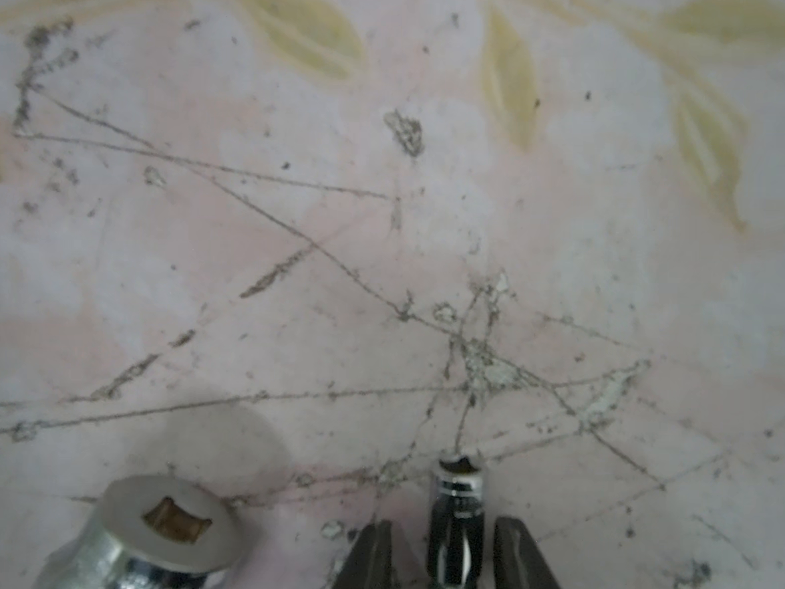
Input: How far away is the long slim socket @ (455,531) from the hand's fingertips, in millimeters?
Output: 7 millimeters
